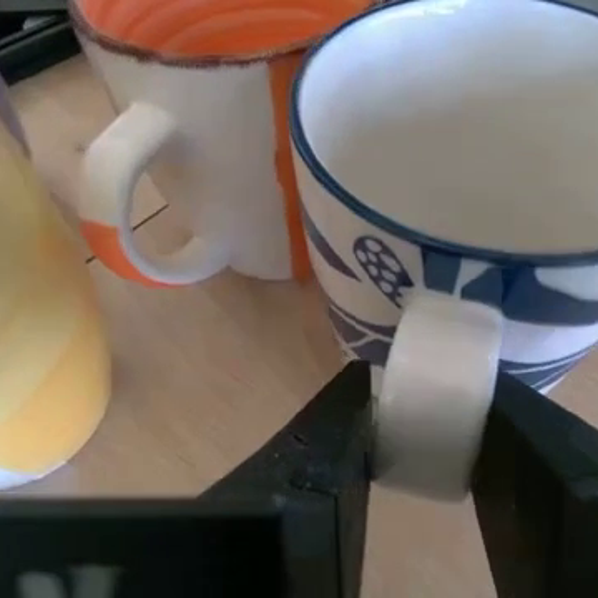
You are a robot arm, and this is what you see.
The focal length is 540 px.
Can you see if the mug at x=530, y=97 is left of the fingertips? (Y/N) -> N
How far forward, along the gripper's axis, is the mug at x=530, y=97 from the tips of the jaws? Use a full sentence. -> In the pointing direction, the distance still to close between the jaws and the mug at x=530, y=97 is 5.3 cm.
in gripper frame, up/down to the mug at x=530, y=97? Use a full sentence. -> Measured in the wrist cam image, the mug at x=530, y=97's vertical distance from the end effector's aim line is 5.6 cm up.
